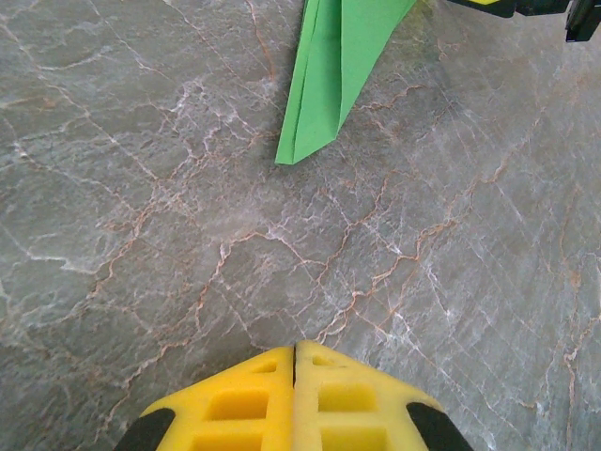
(1) Find the depth of the spot at x=377, y=23.
Solution: About 137 mm from the camera.
(2) The spot at x=556, y=359 — depth?
Solution: Close to 163 mm.
(3) I want to know how far the spot at x=448, y=18 is from the camera.
Solution: Somewhere near 199 mm.
(4) Depth reading at the spot at x=28, y=114?
Solution: The depth is 83 mm.
